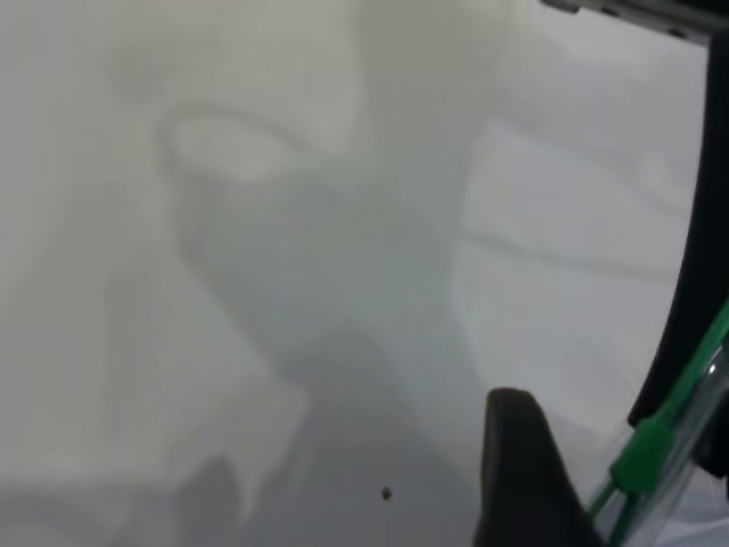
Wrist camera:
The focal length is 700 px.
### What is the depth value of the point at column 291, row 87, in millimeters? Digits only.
325

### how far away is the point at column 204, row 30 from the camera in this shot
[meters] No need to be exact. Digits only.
0.32

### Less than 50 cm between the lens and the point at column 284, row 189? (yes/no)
yes

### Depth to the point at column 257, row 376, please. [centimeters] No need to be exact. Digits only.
27

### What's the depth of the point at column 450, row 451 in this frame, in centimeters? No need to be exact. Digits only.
29

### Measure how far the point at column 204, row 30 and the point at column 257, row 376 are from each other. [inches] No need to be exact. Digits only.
6

